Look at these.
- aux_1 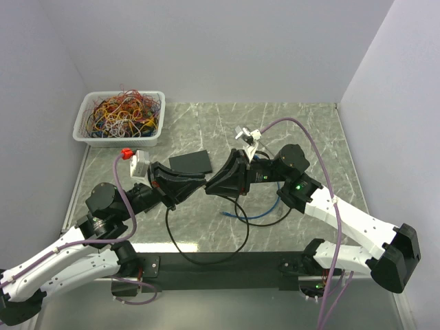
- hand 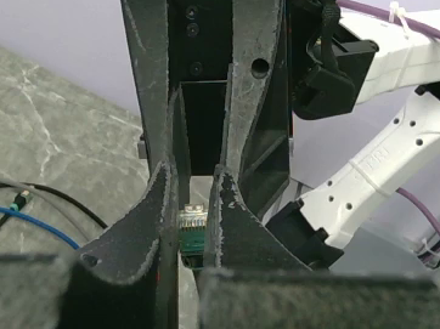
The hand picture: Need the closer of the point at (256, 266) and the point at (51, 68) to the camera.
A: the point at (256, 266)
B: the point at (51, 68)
A

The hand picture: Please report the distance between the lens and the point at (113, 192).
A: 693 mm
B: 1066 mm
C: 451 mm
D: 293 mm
A

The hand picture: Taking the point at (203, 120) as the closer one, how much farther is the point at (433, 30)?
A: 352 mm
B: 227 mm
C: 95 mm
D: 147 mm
D

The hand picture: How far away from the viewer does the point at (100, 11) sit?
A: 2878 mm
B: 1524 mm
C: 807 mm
C

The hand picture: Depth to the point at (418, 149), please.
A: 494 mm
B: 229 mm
A

